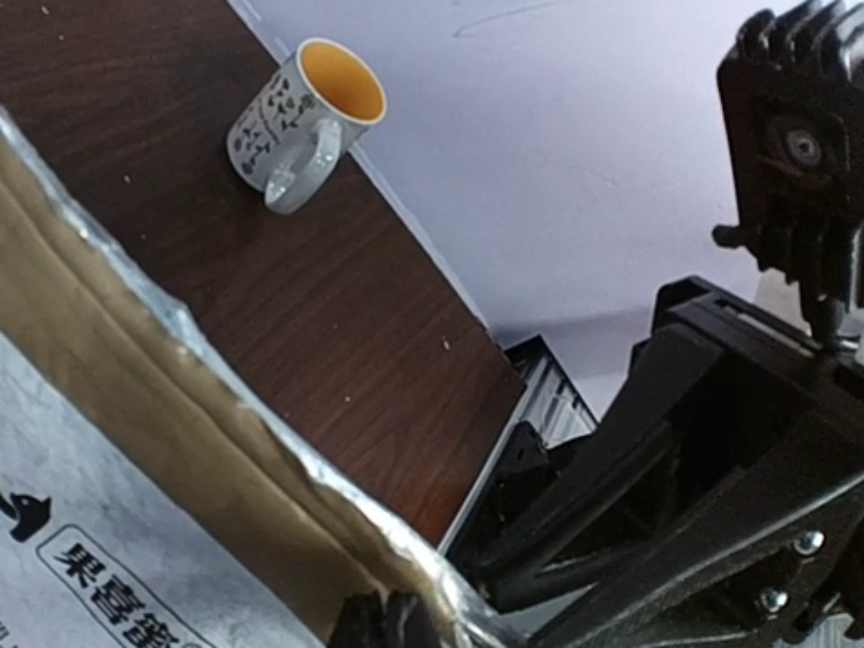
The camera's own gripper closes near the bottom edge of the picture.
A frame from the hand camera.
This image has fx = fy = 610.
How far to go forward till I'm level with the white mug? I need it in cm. 39.2
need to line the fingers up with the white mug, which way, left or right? left
